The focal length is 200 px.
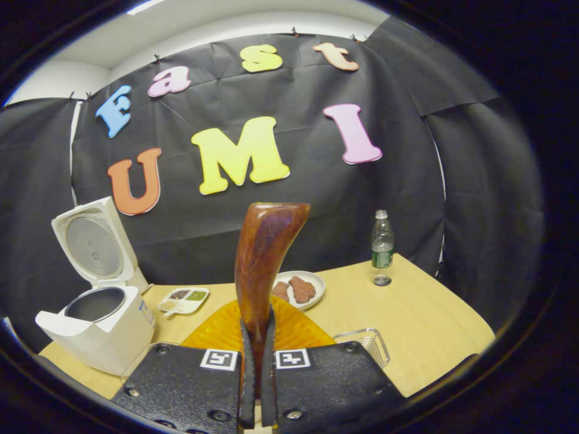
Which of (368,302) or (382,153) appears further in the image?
(382,153)

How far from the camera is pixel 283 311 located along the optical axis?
0.112m

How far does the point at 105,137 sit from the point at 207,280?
3.123 feet

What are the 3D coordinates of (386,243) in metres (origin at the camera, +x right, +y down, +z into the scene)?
(0.260, 0.075, 0.465)

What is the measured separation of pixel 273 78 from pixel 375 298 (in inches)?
38.62

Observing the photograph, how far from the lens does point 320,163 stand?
2.297 feet

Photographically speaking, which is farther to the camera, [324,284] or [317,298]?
[324,284]

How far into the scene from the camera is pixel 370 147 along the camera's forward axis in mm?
683

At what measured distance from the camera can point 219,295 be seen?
55.4 centimetres

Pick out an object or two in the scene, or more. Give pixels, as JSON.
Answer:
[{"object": "open cooker", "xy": [100, 326]}, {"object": "water bottle", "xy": [382, 248]}]

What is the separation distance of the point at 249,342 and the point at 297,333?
1.02 inches

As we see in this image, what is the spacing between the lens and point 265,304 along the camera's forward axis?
91 millimetres

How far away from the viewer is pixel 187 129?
2.104 feet

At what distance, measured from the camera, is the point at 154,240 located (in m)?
0.655

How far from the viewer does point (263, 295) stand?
0.089 metres

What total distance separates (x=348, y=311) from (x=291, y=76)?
0.993m

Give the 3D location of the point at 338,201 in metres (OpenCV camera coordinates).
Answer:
(0.186, -0.065, 0.721)
